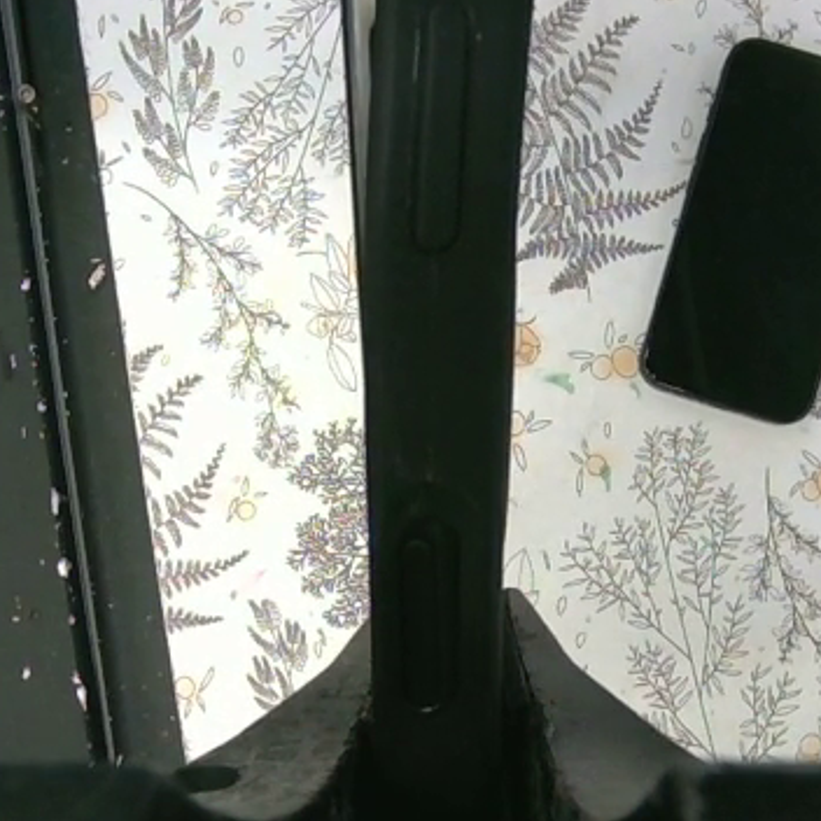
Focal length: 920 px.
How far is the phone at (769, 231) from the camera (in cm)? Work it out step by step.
Actual span ≈ 14.7 cm
Edge pixels: (720, 404), (819, 57)
Span in pixels = sqrt((819 - 720)^2 + (404 - 57)^2) = 361 px
Depth = focal length * actual span / span in pixels = 920 * 14.7 / 361 = 37.5 cm
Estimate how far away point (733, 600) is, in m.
0.364
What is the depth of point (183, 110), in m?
0.366
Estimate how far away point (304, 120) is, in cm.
36.7
